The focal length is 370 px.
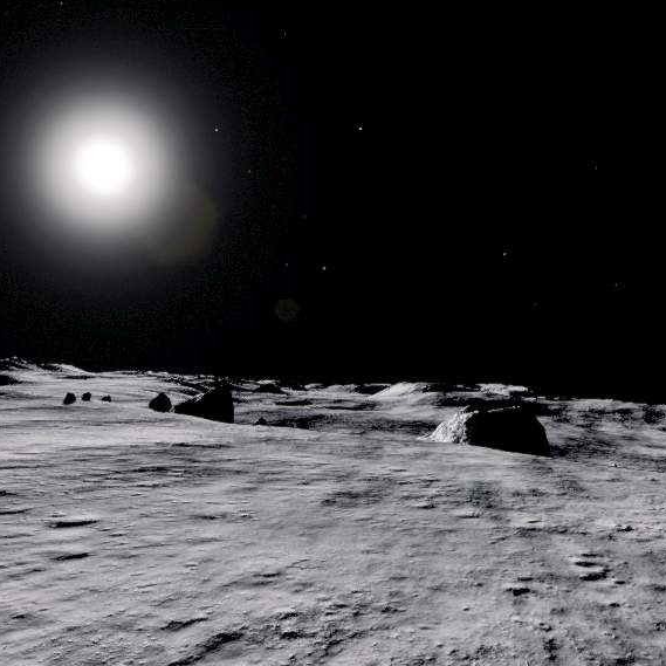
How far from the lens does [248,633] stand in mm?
7578

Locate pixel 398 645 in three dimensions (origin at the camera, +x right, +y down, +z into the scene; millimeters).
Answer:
(1364, 6558, 7472)

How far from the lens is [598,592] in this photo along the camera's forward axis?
10.3 metres

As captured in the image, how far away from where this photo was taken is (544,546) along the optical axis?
542 inches

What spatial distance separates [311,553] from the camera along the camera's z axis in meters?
11.9

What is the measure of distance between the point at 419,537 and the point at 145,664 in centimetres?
1011

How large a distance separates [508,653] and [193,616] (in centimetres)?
678

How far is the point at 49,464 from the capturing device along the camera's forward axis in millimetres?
21838

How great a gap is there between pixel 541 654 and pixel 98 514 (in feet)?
49.7

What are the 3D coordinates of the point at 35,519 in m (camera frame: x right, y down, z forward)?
(-10.90, 6.94, 13.47)

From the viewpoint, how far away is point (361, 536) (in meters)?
13.6

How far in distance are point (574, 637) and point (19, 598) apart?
12.7m

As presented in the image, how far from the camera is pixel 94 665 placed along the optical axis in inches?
254

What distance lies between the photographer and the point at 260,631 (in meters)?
7.68

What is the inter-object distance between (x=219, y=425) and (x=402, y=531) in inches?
1462

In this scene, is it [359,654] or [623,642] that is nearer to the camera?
[359,654]

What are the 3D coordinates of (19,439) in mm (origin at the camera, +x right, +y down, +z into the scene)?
(-24436, 8556, 28933)

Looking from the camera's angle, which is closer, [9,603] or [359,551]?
[9,603]

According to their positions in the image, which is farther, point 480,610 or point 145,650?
point 480,610

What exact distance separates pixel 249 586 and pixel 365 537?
537 centimetres

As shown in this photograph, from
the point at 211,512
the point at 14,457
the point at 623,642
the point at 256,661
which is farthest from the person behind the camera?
the point at 14,457

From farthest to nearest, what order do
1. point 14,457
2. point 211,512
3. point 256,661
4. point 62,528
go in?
point 14,457
point 211,512
point 62,528
point 256,661

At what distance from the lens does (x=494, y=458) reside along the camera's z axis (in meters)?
34.0
